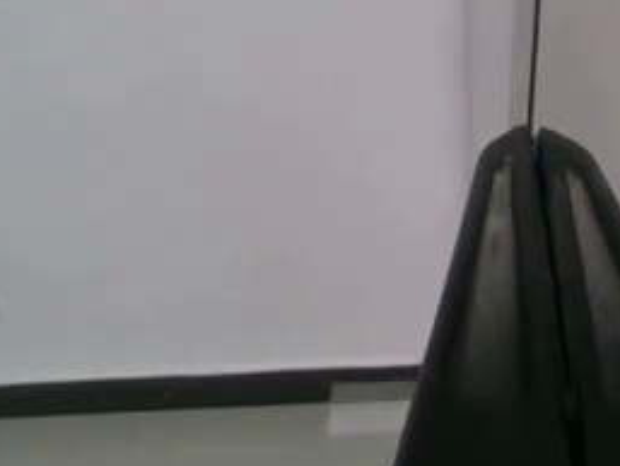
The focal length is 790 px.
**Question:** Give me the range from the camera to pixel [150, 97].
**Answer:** ~77.2 centimetres.

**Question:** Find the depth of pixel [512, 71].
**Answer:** ~35.2 centimetres.

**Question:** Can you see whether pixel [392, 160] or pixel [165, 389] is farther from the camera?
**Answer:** Pixel [165, 389].

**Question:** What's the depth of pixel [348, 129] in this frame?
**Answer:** ~77.4 centimetres.

